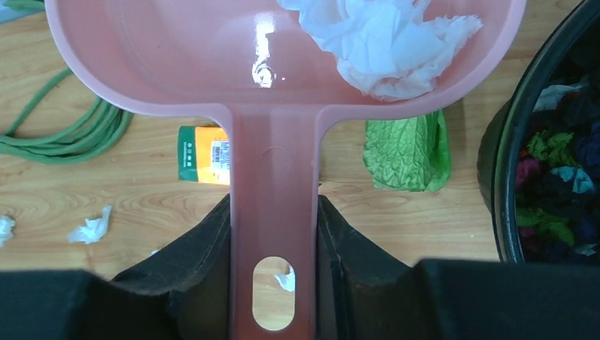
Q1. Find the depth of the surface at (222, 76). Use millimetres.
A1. ~131 mm

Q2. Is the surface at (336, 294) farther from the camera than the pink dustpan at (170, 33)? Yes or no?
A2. No

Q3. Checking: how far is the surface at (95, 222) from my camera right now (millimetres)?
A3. ~553 mm

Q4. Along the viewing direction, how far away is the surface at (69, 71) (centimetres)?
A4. ~56.8 cm

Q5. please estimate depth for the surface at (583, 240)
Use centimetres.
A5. ~34.1 cm

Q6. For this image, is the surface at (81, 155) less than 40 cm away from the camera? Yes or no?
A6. No

